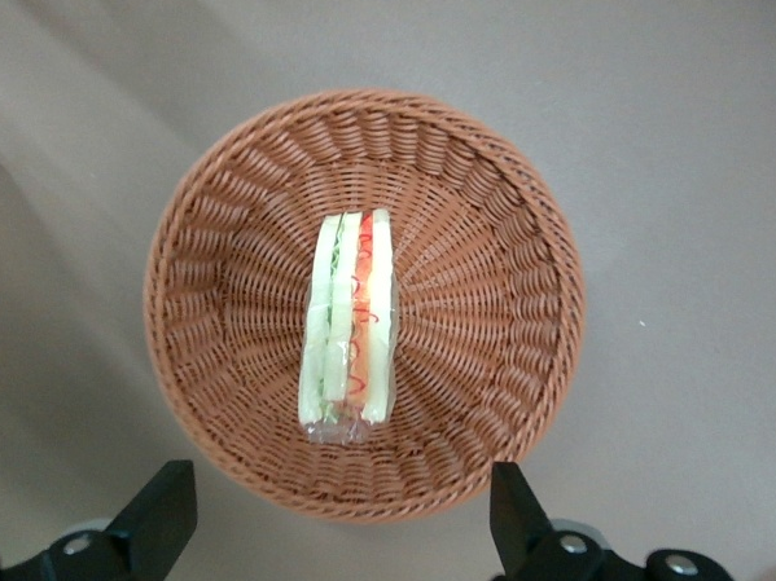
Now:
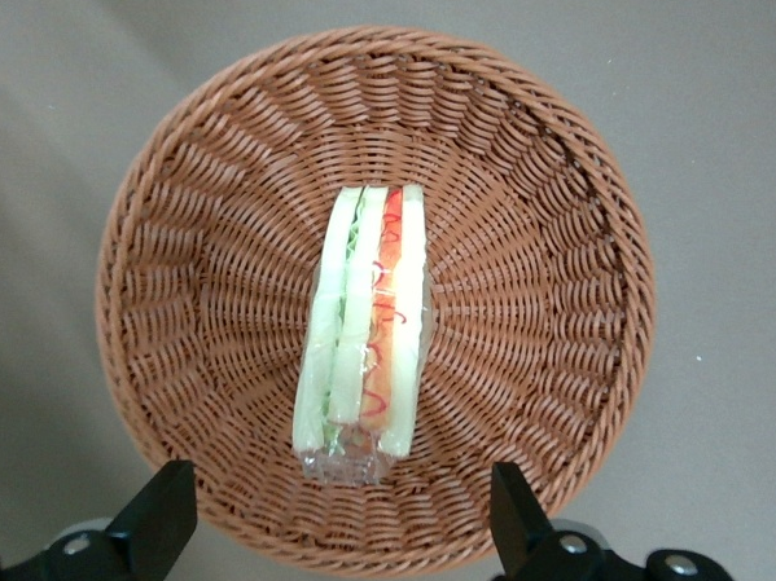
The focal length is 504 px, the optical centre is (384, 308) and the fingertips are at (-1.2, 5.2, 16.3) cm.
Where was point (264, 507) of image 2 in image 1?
[292, 475]
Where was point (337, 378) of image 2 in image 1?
[327, 368]
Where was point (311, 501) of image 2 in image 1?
[329, 467]
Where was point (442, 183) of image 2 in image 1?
[406, 202]
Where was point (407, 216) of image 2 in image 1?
[376, 236]
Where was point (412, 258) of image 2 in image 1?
[381, 269]
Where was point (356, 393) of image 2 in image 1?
[341, 378]
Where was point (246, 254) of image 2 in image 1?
[257, 275]
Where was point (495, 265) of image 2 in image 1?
[457, 265]
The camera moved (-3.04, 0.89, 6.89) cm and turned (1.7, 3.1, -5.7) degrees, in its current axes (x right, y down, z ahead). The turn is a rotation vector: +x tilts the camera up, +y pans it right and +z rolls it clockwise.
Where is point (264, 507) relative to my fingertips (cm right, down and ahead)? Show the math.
In image 1: (292, 475)
Lens distortion: small
With the camera's turn undone = (292, 475) rotated by (-1.7, -3.1, 5.7) degrees = (245, 482)
Disparity in y = 482 - 507 = -25 px
Pixels from centre = 482 - 308 = 174 px
Depth = (focal length * move down - pixels from centre * move ahead) / disparity = (504 * 0.89 - 174 * 6.89) / (-25) = (448.56 - 1198.86) / (-25) = -750.3 / (-25) = 30.0 cm
Right of the camera ~ -7.2 cm
Down from the camera ~ 12.0 cm
From the fingertips = (right, down, depth) - fingertips = (-7.2, 12.0, 30.0) - (-1.2, 5.2, 16.3) = (-6.0, 6.8, 13.7) cm
Between the fingers? no
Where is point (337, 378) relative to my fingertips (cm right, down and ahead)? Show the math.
In image 1: (327, 368)
Lens distortion: small
With the camera's turn undone = (327, 368) rotated by (-1.7, -3.1, 5.7) degrees = (292, 376)
Disparity in x = 292 - 337 = -45 px
Pixels from centre = 292 - 384 = -92 px
Depth = (focal length * move right - pixels from centre * move ahead) / disparity = (504 * (-3.04) - (-92) * 6.89) / (-45) = (-1532.16 - (-633.88)) / (-45) = -898.28 / (-45) = 20.0 cm
Right of the camera = (x - centre x) * depth / focal length = (337 - 384) * 20.0 / 504 = -1.9 cm
Down from the camera = (y - centre y) * depth / focal length = (378 - 308) * 20.0 / 504 = 2.8 cm
From the fingertips = (right, down, depth) - fingertips = (-1.9, 2.8, 20.0) - (-1.2, 5.2, 16.3) = (-0.7, -2.4, 3.7) cm
Between the fingers? no
